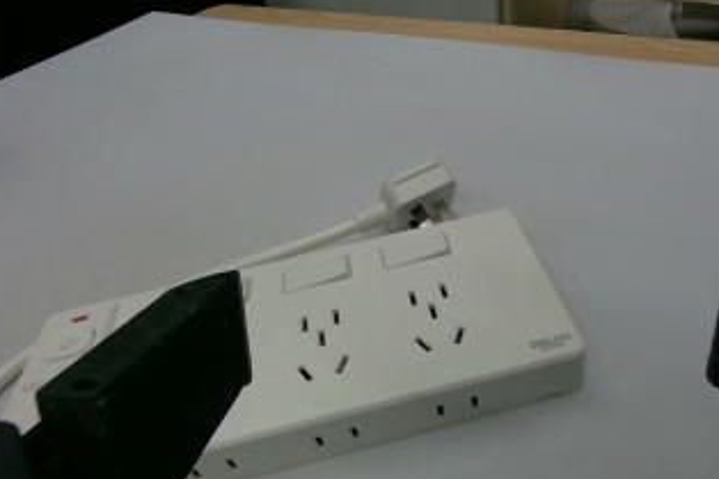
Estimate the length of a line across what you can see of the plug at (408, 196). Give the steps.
True span: about 3.5 cm
Endpoints: (384, 203), (453, 186)
Span in pixels = sqrt((453 - 384)^2 + (203 - 186)^2) = 71 px
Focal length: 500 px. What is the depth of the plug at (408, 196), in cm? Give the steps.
Depth = focal length * true span / span in pixels = 500 * 3.5 / 71 = 24.6 cm
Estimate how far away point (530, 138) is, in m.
0.319
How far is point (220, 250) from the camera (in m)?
0.273
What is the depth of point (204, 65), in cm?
47.9
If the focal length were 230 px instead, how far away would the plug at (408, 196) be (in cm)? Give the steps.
Depth = focal length * true span / span in pixels = 230 * 3.5 / 71 = 11.3 cm
